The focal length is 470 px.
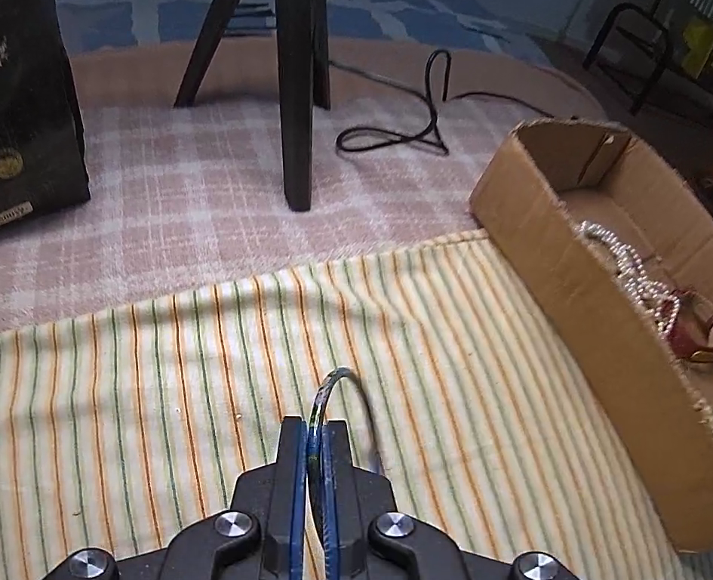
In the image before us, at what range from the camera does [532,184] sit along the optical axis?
0.226 metres

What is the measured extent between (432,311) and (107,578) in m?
0.195

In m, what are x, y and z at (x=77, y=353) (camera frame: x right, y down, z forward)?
(-0.118, 0.026, 0.171)

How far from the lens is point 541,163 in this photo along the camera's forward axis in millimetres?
286

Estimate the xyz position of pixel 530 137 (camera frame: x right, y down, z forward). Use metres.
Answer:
(0.107, -0.093, 0.260)

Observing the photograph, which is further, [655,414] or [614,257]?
[614,257]

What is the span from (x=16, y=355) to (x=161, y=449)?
80mm

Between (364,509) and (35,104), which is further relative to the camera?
(35,104)

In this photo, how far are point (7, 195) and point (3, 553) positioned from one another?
0.169 meters

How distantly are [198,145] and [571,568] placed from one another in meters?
0.309

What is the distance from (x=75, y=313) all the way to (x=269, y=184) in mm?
132

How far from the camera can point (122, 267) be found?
8.00 inches

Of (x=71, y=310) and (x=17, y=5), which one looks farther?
(x=71, y=310)

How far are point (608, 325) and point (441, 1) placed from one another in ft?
2.153

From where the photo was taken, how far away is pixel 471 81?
0.416 meters

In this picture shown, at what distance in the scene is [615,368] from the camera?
20.7 centimetres

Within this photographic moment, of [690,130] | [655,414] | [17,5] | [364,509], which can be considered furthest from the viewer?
[690,130]

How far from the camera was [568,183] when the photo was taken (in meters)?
0.325

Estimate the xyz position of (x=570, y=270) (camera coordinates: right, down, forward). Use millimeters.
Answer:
(108, -11, 217)

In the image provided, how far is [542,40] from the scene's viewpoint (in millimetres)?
1697

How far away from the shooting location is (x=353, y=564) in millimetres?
71

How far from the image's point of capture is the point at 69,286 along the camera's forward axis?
191 millimetres

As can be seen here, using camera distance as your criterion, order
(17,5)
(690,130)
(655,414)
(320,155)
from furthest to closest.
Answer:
(690,130) > (320,155) > (655,414) > (17,5)
